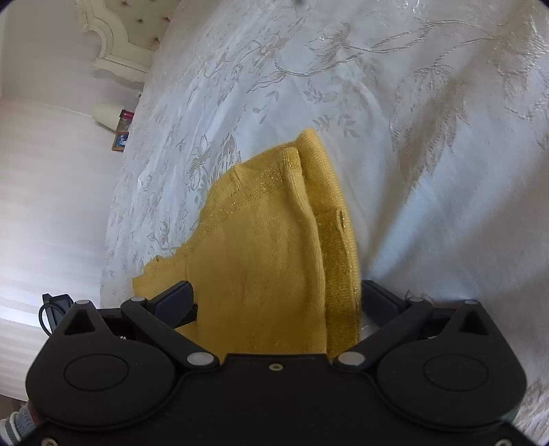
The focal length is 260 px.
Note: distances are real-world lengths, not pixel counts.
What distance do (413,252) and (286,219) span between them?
7.9 centimetres

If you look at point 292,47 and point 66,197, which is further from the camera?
point 66,197

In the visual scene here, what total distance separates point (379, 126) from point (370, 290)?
8.2 cm

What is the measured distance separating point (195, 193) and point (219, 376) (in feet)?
0.839

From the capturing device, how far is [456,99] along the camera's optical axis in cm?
8.1

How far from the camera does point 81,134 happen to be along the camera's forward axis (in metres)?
1.488

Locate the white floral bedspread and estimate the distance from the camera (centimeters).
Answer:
[411,138], 10.2 centimeters

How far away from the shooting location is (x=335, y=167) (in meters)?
0.137

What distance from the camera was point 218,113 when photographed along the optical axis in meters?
0.273

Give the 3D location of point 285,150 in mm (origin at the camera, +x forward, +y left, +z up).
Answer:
(154, -5, 46)

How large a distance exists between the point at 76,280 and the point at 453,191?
5.792 feet

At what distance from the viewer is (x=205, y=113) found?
310 millimetres

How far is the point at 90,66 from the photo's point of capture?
46.22 inches

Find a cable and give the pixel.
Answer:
(51, 305)

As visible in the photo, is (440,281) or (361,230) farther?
(361,230)

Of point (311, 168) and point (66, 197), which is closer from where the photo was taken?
point (311, 168)

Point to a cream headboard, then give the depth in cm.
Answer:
(114,42), 104.0 cm

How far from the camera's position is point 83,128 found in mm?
1506

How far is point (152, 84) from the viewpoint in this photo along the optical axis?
1029 mm

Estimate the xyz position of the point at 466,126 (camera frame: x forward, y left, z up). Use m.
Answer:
(0.078, -0.078, 0.041)
